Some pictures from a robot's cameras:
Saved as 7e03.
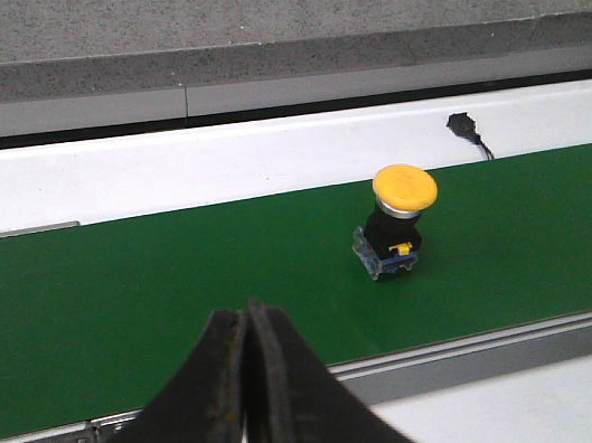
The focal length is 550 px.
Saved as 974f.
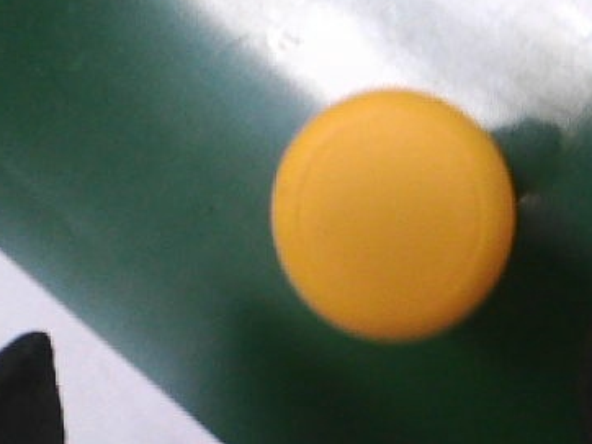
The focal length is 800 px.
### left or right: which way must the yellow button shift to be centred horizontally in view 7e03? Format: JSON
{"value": "left"}

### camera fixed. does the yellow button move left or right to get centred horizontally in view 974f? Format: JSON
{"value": "left"}

